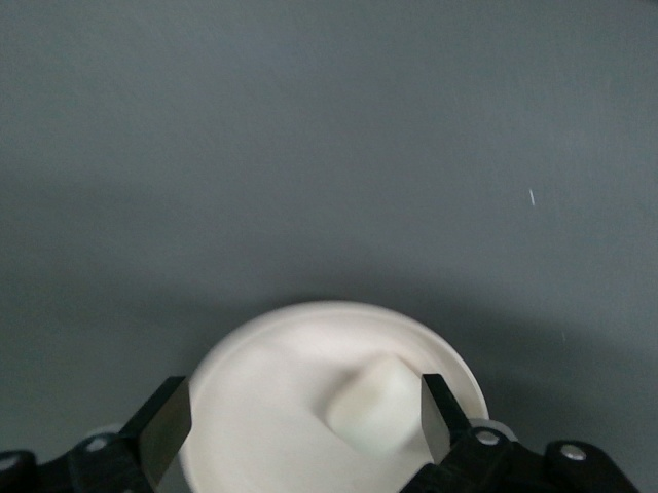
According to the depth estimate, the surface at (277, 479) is 28.1 cm from the camera.
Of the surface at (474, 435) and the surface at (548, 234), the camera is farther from the surface at (548, 234).
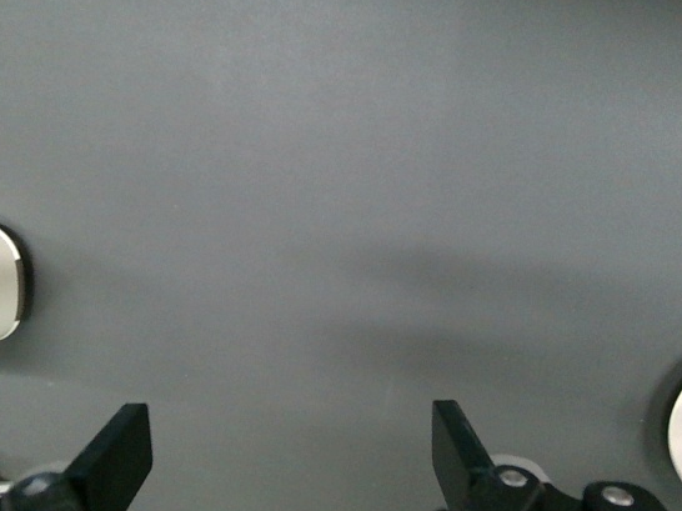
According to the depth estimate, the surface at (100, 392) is 54.2 cm from the camera.
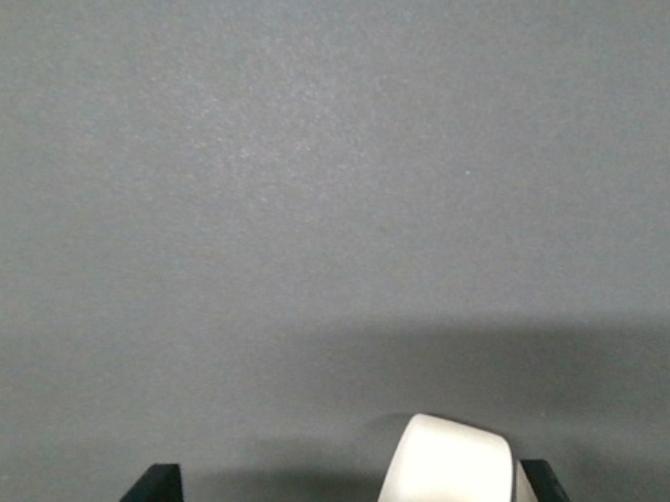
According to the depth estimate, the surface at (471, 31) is 19.3 cm from the camera.
